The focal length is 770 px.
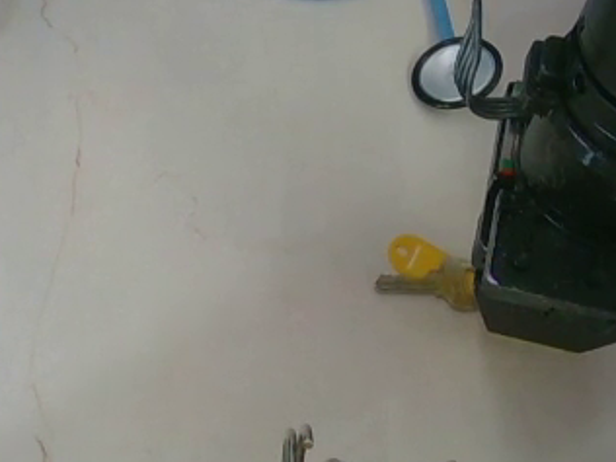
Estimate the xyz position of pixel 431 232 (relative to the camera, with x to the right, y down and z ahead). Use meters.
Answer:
(0.057, 0.001, 0.356)

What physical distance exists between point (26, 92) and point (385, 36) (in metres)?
0.19

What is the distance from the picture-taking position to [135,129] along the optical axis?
338 mm

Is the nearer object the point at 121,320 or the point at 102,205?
the point at 121,320

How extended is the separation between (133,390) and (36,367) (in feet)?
0.12

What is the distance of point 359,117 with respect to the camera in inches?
15.05

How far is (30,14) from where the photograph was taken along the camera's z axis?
14.00 inches

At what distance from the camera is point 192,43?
0.38 metres

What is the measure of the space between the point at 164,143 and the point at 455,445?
177 millimetres

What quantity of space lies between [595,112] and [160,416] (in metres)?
0.17

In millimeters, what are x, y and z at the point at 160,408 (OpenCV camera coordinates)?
(-54, 64, 274)

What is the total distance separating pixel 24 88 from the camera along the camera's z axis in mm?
332

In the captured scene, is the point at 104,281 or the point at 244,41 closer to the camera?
the point at 104,281

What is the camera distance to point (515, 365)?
0.33 meters

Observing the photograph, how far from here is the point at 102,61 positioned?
353mm

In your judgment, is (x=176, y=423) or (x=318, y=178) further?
(x=318, y=178)

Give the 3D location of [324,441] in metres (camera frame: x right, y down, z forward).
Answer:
(0.006, 0.079, 0.286)

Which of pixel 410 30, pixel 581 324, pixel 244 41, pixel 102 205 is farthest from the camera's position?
pixel 410 30

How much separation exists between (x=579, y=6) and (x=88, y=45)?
0.31 meters

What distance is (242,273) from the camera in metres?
0.32

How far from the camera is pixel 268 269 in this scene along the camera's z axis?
31.9 centimetres

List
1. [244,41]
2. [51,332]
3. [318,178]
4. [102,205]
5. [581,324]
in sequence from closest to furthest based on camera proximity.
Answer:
[581,324], [51,332], [102,205], [318,178], [244,41]

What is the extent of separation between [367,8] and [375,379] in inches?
8.64
